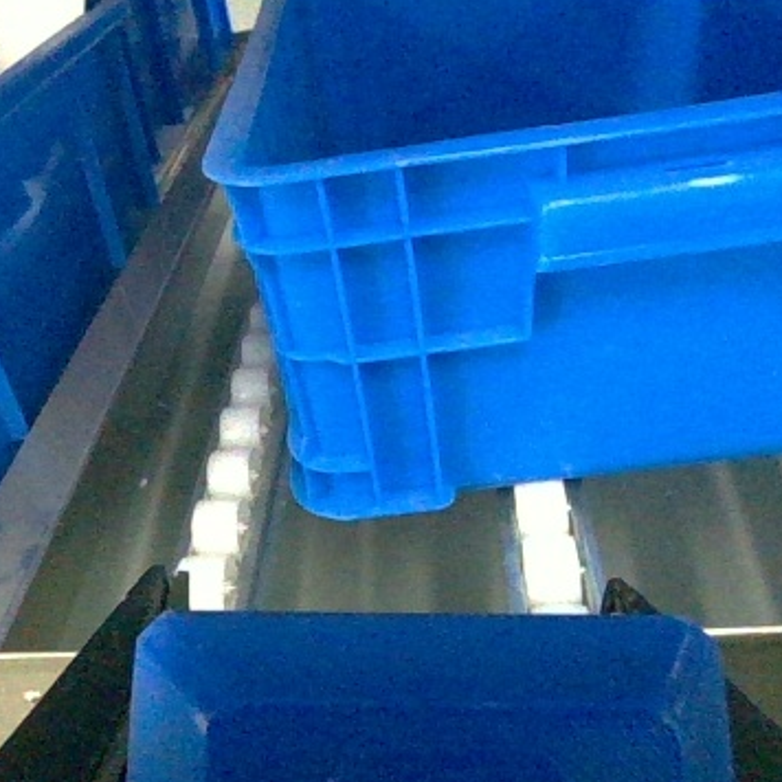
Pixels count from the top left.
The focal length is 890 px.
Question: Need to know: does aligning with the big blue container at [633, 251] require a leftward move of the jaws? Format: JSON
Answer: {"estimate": false}

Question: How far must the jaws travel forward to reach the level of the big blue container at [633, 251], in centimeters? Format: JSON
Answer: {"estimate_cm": 19.5}

